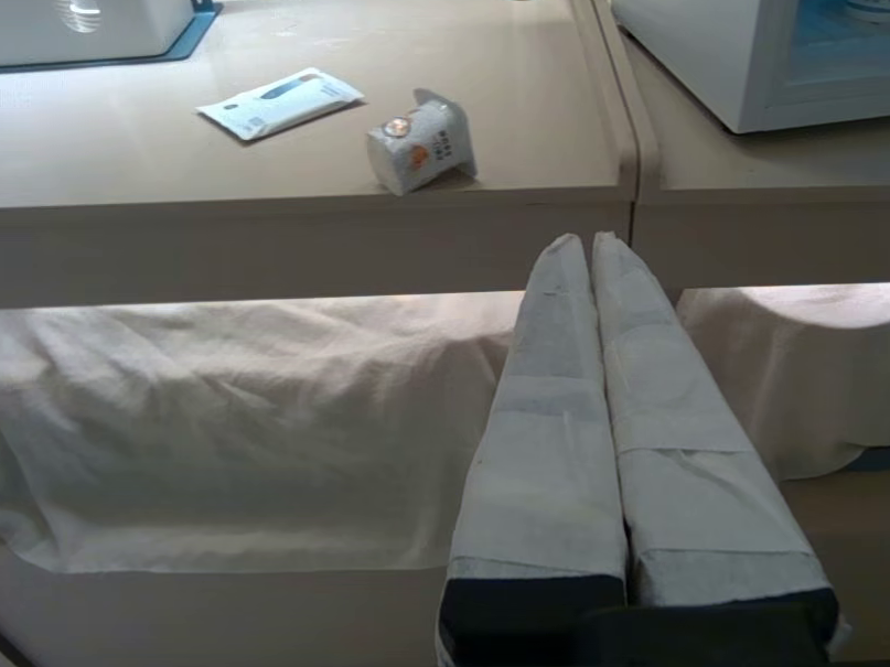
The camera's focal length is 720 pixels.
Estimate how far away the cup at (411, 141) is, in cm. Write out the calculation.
Real span ≈ 7.5 cm
Endpoints: (367, 151), (469, 128)
Apparent span = sqrt((469 - 367)^2 + (151 - 128)^2) = 105 px
Depth = focal length * real span / apparent span = 720 * 7.5 / 105 = 51.4 cm
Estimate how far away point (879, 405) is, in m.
0.847
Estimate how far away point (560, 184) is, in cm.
54.3
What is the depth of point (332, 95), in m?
0.667
